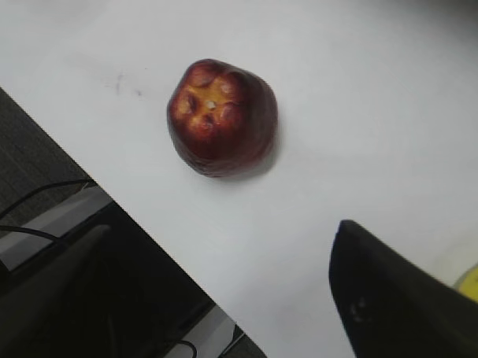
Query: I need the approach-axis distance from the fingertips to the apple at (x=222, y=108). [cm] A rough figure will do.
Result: 10
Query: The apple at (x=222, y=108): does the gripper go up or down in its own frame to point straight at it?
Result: up
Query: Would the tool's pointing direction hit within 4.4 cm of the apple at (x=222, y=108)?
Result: Yep.
